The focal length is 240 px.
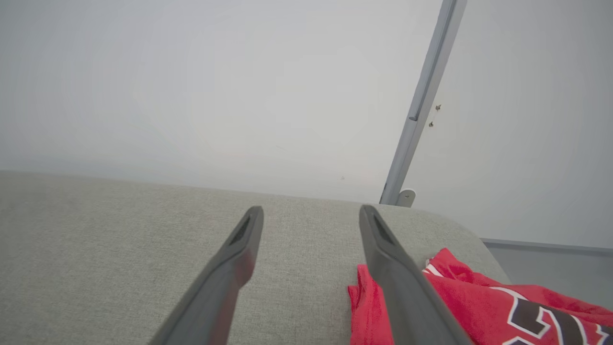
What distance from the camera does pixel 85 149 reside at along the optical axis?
1.776 feet

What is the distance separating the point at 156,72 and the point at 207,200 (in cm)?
27.6

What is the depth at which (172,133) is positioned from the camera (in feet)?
1.698

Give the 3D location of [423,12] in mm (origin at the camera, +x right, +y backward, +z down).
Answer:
(198, -390, -266)

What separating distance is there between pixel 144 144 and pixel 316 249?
1.528 ft

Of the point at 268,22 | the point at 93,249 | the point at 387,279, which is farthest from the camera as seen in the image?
the point at 268,22

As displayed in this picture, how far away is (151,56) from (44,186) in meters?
0.290

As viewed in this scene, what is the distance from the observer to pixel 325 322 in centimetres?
23.9

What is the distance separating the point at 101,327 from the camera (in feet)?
0.699

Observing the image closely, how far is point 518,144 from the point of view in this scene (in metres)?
0.570

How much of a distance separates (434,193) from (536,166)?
0.264m

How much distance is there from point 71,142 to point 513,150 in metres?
1.059

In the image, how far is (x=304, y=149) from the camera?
1.751 ft

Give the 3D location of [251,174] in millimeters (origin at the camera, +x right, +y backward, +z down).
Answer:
(-129, -573, 8)

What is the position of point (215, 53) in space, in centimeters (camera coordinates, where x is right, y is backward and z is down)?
(-16.4, -43.1, -21.4)

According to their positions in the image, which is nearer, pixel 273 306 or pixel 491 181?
pixel 273 306

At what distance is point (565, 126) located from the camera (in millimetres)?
543

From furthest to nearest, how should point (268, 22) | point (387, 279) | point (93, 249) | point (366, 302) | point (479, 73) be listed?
point (479, 73), point (268, 22), point (93, 249), point (366, 302), point (387, 279)

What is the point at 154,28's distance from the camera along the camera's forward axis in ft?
1.340

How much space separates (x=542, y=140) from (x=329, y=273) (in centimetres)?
65.1

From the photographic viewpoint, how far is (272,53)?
429mm

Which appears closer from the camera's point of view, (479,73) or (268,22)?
(268,22)

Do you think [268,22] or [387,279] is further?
[268,22]
